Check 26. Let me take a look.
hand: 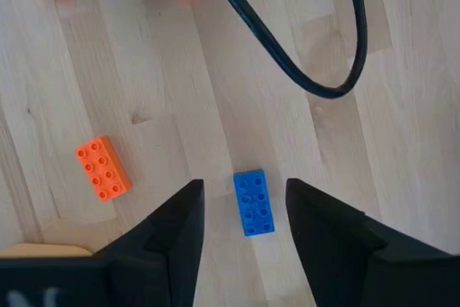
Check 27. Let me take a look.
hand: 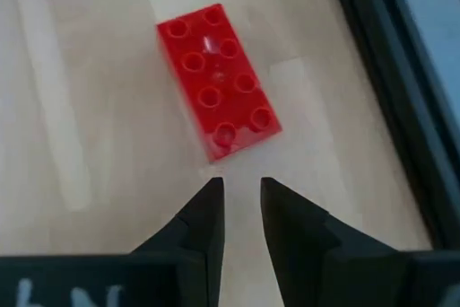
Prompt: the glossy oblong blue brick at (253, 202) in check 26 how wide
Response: approx. 0.033 m

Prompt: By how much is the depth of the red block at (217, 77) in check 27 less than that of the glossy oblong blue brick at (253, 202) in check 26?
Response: 0.174 m

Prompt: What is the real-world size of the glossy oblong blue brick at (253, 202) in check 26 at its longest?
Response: approx. 0.067 m

